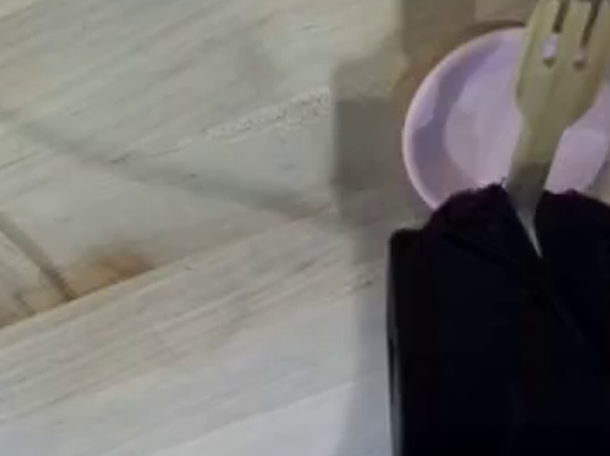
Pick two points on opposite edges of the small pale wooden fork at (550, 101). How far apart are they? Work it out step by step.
Real size: about 2.3 cm
Opposite edges: (515, 93), (587, 110)
Apparent size = sqrt((587 - 515)^2 + (110 - 93)^2) = 74 px
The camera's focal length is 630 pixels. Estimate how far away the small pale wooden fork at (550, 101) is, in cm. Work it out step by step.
Depth = focal length * real size / apparent size = 630 * 2.3 / 74 = 19.6 cm
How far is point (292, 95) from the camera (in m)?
0.22
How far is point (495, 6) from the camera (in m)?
0.22
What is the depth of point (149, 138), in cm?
22.4
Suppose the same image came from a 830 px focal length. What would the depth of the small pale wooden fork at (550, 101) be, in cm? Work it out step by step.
Depth = focal length * real size / apparent size = 830 * 2.3 / 74 = 25.8 cm
